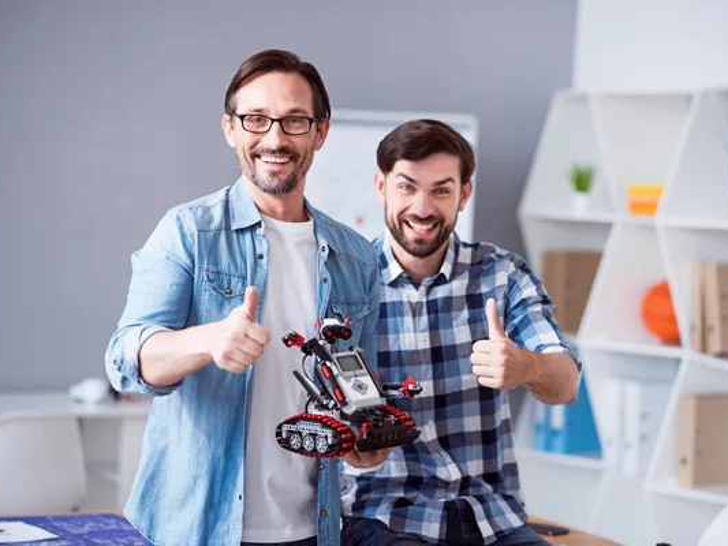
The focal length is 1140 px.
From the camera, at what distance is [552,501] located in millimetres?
4873

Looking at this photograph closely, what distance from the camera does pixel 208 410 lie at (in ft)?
6.41

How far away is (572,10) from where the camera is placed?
531 cm

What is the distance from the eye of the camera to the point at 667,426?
4204 mm

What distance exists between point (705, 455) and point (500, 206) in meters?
1.56

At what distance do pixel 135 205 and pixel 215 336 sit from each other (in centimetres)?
303

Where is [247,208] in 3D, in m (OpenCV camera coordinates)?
(-0.21, -0.12, 2.04)

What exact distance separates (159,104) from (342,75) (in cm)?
81

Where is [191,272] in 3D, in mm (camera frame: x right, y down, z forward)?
(-296, -1, 1964)

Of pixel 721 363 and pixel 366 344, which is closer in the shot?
pixel 366 344

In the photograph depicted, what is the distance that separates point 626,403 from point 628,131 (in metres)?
1.10

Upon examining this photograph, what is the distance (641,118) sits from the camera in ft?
15.3

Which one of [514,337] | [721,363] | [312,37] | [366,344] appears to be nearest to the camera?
[366,344]

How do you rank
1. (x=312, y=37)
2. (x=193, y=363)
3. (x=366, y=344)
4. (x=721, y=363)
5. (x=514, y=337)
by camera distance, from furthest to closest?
(x=312, y=37) → (x=721, y=363) → (x=514, y=337) → (x=366, y=344) → (x=193, y=363)

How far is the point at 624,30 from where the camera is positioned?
16.5ft

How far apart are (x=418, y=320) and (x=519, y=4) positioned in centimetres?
287

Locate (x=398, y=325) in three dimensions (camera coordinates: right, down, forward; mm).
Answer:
(82, 127, 2750)

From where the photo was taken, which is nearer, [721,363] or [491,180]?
[721,363]

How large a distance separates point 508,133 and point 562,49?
484mm

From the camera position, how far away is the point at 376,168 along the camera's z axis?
4508 millimetres

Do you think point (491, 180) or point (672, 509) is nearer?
point (672, 509)

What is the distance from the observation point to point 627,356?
15.4ft

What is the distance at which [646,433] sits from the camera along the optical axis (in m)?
4.45
